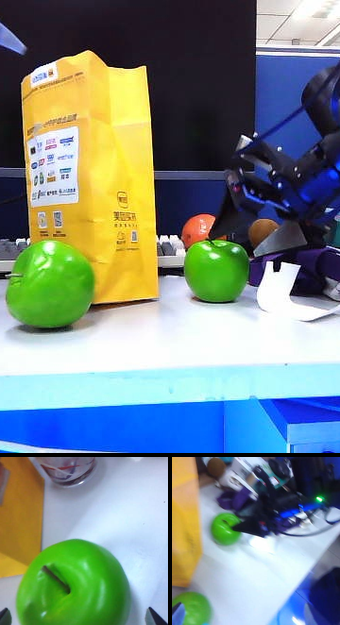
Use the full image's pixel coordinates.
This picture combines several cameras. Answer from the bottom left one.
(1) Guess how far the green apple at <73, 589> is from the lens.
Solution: 109 millimeters
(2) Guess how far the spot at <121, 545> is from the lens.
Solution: 185 millimeters
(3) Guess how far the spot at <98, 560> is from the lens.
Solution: 111 millimeters
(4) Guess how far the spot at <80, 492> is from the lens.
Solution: 239 millimeters
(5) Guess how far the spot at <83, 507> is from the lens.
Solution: 225 millimeters
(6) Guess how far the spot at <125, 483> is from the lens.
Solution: 219 millimeters
